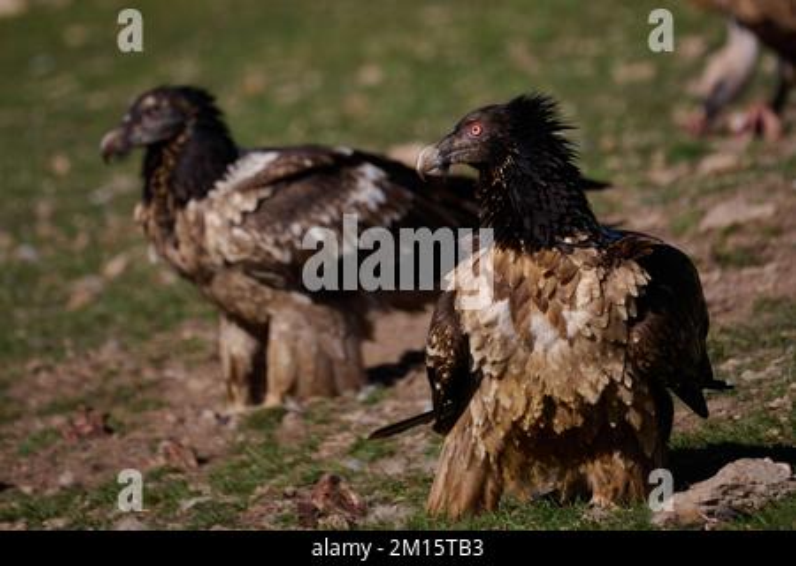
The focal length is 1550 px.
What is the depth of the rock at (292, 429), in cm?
1032.8
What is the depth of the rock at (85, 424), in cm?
1095.3
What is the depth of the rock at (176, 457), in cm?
998.4
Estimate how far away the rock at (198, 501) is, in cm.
910.9
